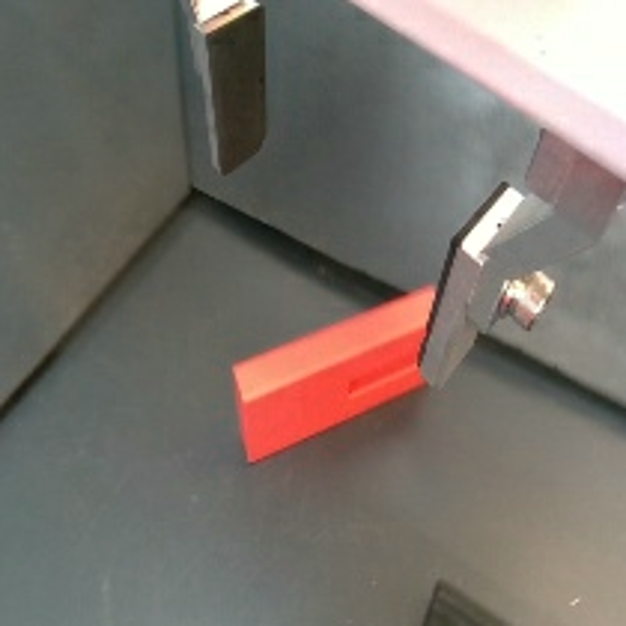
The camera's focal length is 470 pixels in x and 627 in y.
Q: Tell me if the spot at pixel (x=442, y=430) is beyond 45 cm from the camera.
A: No
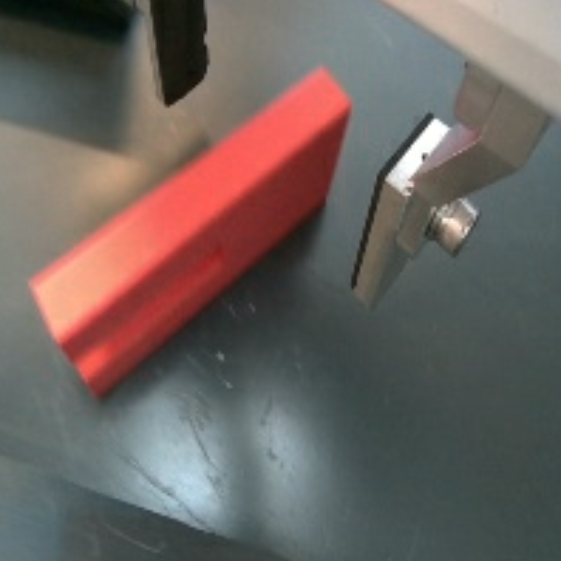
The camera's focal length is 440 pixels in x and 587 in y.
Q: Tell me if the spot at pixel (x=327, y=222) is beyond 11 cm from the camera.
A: Yes
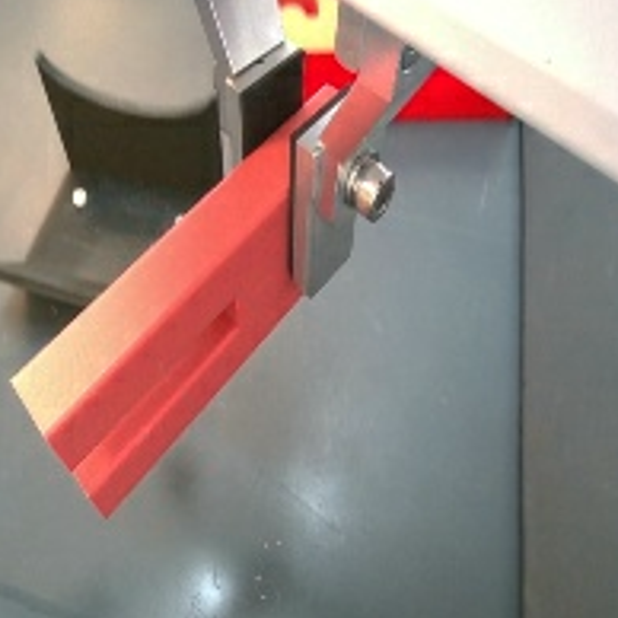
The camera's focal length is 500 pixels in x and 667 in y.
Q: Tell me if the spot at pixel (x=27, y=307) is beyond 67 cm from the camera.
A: No
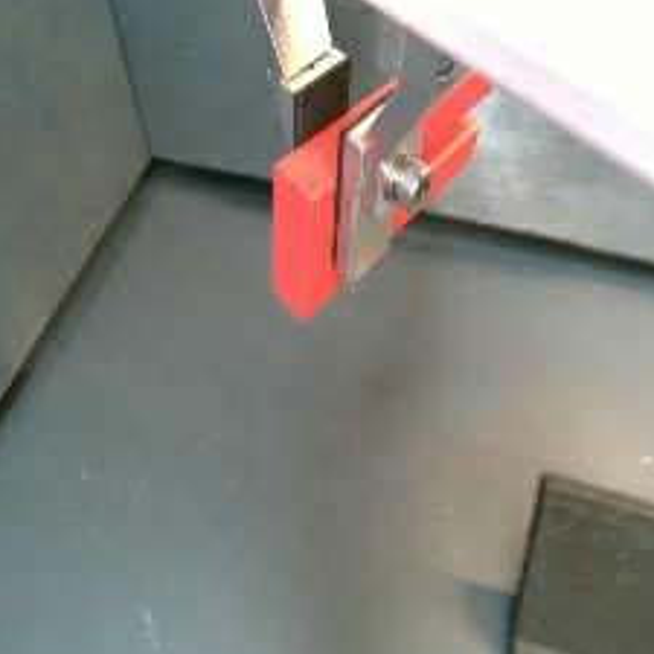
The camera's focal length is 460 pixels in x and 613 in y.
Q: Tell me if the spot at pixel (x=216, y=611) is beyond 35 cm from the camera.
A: No
